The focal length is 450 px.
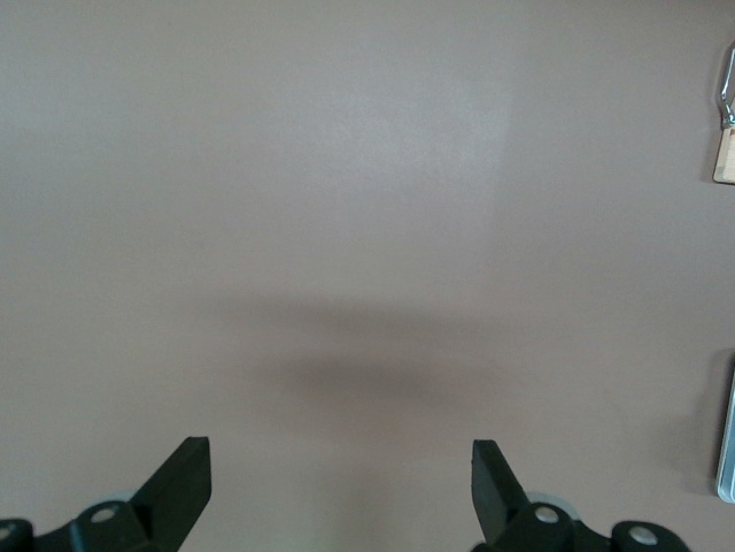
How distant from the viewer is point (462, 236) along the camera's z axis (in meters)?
0.546

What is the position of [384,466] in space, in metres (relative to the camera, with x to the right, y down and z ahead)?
(0.018, 0.249, 0.597)

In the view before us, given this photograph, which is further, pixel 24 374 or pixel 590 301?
pixel 24 374

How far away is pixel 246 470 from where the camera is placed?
0.605 metres

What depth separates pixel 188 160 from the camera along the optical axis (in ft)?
1.778

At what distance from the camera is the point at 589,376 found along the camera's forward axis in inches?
22.42

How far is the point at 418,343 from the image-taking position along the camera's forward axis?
56.9 centimetres

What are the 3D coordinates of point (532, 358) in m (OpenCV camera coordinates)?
(0.206, 0.099, 0.568)

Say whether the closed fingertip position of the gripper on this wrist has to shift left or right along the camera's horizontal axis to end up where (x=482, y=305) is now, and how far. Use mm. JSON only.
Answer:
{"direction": "right", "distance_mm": 151}

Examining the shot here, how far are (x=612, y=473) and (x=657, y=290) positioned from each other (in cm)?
25.0

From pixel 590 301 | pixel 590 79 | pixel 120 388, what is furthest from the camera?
pixel 120 388

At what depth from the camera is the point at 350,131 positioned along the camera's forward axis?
20.90 inches

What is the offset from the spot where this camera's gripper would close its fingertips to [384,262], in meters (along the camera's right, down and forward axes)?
(0.027, -0.085, 0.390)

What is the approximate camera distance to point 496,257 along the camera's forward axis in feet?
1.802

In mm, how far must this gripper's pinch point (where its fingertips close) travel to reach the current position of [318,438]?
459

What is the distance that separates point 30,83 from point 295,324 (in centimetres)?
43.3

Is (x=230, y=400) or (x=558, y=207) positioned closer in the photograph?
(x=558, y=207)

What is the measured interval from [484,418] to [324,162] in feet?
1.260

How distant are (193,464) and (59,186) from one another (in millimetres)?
560

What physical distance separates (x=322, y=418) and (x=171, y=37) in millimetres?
503

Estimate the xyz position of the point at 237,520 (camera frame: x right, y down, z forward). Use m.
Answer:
(-0.187, 0.334, 0.618)

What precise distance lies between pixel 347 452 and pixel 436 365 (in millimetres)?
170

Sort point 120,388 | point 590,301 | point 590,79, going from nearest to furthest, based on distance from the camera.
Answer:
point 590,79 → point 590,301 → point 120,388

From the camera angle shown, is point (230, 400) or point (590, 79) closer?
point (590, 79)

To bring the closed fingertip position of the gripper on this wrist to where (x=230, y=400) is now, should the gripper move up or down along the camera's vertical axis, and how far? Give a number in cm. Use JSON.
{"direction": "down", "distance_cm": 9.7}

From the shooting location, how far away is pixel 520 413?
1.903ft

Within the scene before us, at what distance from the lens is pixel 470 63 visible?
514 millimetres
